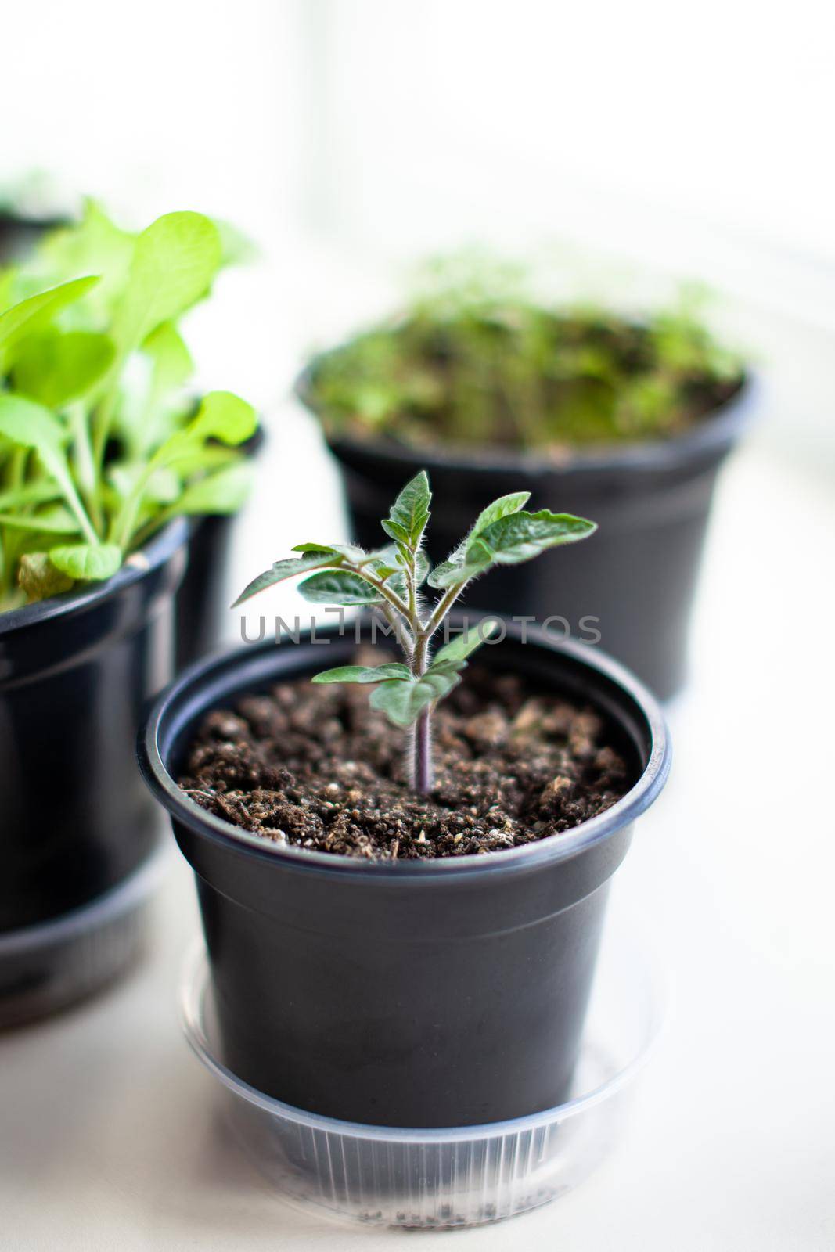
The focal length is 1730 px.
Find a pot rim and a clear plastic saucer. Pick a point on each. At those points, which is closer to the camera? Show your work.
Pot rim: pixel (430, 865), depth ≈ 33.8 cm
Clear plastic saucer: pixel (451, 1153), depth ≈ 37.6 cm
Comparison: 33.8 < 37.6
Answer: pot rim
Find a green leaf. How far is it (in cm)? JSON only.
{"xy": [512, 544], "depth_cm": 34.3}
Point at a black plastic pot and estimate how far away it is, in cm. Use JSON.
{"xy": [406, 930], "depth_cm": 34.5}
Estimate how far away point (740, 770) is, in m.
0.525
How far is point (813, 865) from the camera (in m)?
0.486
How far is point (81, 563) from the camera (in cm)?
38.4
